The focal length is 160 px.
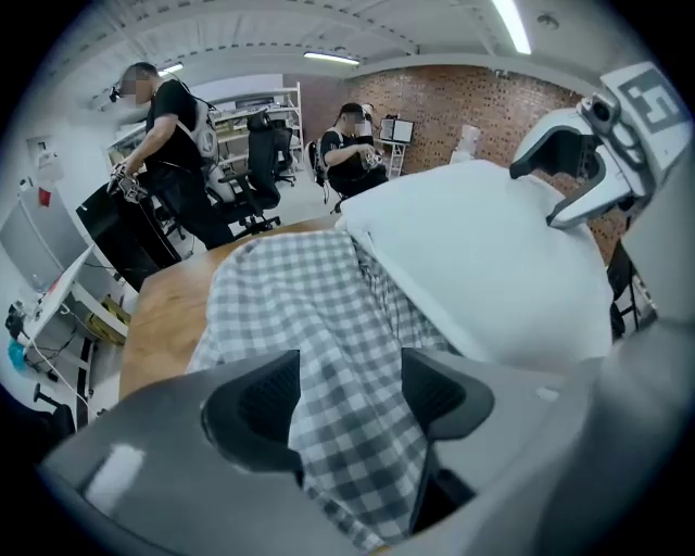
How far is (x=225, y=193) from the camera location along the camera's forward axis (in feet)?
3.14

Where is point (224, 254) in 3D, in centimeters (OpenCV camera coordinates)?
(-25.7, -3.7, 29.8)

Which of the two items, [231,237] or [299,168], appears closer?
[231,237]

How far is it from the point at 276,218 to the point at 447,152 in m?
2.94

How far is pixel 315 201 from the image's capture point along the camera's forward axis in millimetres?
2042

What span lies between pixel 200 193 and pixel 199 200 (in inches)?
1.50

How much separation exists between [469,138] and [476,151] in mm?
328

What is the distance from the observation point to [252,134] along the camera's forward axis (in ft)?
3.17

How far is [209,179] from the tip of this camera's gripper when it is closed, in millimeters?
1328

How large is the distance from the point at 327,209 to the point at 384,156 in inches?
83.54

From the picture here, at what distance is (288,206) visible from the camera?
1.94 meters

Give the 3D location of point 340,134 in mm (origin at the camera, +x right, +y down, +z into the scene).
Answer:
(-61, -1188, 1176)

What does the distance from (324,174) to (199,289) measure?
5.155ft

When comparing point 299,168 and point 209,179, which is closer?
point 209,179

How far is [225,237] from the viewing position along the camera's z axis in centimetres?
100.2

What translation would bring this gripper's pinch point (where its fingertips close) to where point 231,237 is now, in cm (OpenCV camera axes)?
(-85.5, -31.1, 94.7)

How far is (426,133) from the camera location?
2300 mm

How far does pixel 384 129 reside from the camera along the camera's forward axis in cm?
255.5

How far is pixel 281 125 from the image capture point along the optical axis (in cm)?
180.9

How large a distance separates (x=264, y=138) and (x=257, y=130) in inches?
4.39

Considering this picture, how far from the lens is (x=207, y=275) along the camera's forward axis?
25.5 centimetres

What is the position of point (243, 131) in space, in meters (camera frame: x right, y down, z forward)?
(-1.797, -2.440, 2.061)
